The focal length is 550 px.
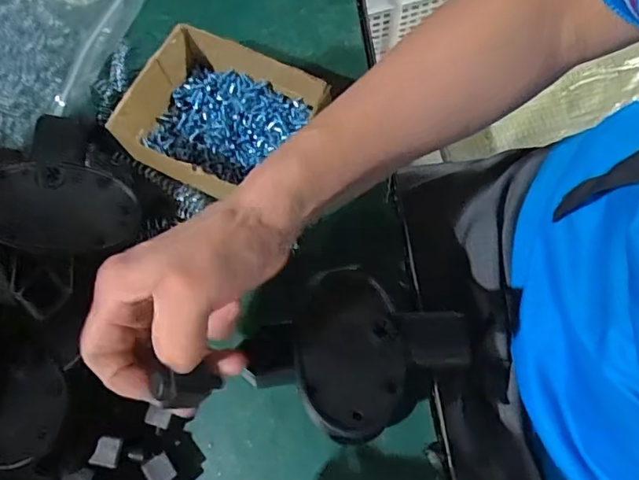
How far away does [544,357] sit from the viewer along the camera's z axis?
15.23 inches

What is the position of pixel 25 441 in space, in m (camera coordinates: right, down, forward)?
(-0.158, 0.108, 0.295)

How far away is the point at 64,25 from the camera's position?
41.3cm

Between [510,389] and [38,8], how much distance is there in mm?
455

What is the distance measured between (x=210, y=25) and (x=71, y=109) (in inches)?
4.94

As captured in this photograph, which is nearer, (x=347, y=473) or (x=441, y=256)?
(x=347, y=473)

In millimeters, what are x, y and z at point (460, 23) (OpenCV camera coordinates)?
(77, -117, 296)

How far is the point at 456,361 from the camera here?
334mm

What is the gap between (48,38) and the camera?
1.350 feet

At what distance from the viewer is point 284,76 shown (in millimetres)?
385

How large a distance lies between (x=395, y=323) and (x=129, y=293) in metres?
0.157

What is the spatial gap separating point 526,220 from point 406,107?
192mm

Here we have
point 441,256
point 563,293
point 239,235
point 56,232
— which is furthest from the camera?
point 441,256

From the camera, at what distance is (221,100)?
40.8cm

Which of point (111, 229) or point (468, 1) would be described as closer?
point (468, 1)

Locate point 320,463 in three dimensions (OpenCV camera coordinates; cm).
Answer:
(0.1, 14.1, 34.4)

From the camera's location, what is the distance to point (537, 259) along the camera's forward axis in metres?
0.412

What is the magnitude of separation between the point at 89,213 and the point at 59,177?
0.029m

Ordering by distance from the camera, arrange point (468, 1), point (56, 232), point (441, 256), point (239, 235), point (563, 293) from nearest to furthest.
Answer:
1. point (239, 235)
2. point (468, 1)
3. point (56, 232)
4. point (563, 293)
5. point (441, 256)

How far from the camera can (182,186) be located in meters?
0.390

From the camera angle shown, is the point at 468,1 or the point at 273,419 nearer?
the point at 468,1

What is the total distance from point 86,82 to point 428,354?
1.032 feet

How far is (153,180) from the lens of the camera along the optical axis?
39.8 cm
